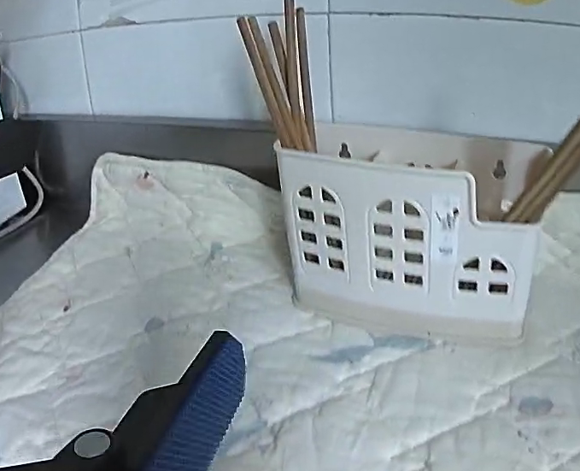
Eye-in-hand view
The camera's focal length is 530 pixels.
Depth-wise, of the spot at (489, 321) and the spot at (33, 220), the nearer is the spot at (489, 321).
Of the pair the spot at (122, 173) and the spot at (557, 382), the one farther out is the spot at (122, 173).
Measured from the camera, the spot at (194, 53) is 20.7 inches away.
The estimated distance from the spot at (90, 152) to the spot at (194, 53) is 8.4 inches.
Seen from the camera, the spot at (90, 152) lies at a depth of 25.3 inches.
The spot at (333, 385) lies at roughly 14.3 inches from the camera.
